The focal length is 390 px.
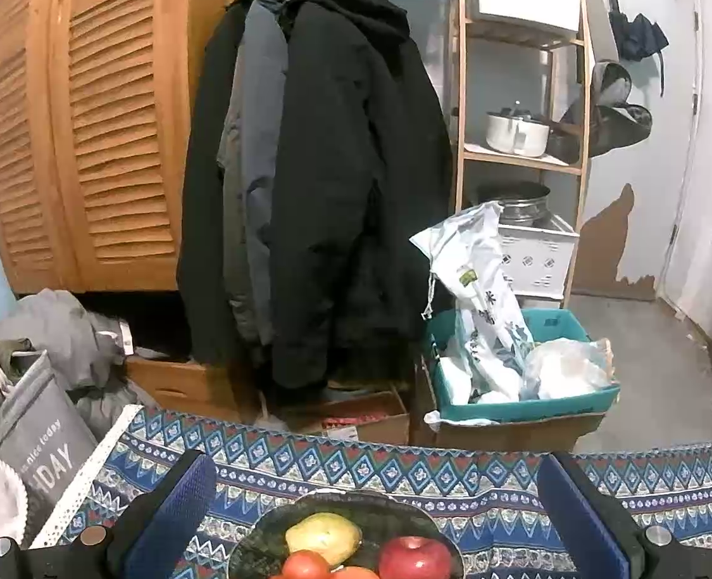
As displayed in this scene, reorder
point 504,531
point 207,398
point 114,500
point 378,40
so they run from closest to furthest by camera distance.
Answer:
point 504,531 → point 114,500 → point 378,40 → point 207,398

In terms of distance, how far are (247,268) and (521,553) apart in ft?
1.895

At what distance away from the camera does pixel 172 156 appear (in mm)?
647

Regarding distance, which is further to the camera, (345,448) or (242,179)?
(242,179)

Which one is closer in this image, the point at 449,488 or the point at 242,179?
the point at 449,488

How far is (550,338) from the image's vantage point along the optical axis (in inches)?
31.74

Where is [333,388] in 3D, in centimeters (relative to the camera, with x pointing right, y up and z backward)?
(-5.6, -24.5, -94.3)

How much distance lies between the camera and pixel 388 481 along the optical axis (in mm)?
441

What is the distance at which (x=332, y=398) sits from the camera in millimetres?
901

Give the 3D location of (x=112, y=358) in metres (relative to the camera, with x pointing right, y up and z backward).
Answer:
(-0.595, -0.147, -0.803)

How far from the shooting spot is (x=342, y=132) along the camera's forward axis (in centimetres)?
57.4

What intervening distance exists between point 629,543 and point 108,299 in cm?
116.4

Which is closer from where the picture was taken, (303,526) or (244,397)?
(303,526)

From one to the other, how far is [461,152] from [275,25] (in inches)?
17.67

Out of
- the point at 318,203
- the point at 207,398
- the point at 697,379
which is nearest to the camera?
the point at 318,203

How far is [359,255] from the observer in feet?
2.318

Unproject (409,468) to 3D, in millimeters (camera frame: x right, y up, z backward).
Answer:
(67, -225, -451)

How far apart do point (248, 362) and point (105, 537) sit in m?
0.918

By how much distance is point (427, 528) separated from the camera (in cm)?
34.5

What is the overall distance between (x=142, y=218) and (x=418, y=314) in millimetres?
594

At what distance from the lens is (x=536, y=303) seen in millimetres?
848

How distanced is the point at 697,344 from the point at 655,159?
88.3 cm

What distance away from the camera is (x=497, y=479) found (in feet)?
1.327
